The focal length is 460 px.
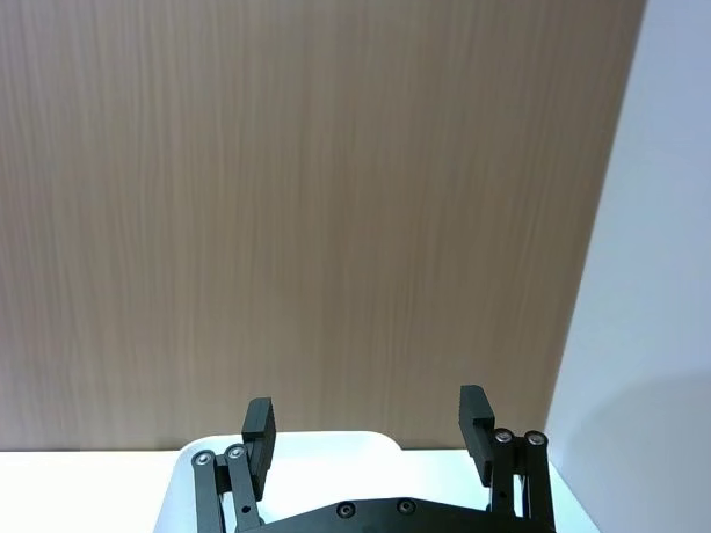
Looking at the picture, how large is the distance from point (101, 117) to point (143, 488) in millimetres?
385

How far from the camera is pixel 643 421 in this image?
0.43 meters

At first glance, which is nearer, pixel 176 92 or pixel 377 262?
pixel 176 92

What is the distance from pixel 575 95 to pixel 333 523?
468mm

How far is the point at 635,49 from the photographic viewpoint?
43.9 centimetres

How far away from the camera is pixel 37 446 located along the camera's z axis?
0.53 metres

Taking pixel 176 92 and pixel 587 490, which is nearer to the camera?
pixel 176 92

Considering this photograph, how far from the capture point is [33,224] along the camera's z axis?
0.45m

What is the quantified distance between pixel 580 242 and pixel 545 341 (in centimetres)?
12.3

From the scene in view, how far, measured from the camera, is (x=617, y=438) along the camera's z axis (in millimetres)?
465

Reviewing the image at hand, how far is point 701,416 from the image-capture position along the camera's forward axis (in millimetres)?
372

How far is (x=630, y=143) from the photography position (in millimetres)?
448

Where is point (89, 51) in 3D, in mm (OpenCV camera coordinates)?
(-240, -194, 407)

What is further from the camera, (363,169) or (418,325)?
(418,325)

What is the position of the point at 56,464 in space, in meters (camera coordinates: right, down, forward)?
(-0.337, 0.223, 0.513)

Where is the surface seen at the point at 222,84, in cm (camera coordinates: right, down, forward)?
(-12.5, -17.1, 42.4)

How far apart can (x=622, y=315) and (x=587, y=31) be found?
0.28 m

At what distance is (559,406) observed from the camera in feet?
1.84

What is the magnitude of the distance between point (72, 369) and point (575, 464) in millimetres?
582

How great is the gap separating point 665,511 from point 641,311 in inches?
7.05

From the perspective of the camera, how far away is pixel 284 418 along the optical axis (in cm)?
54.7
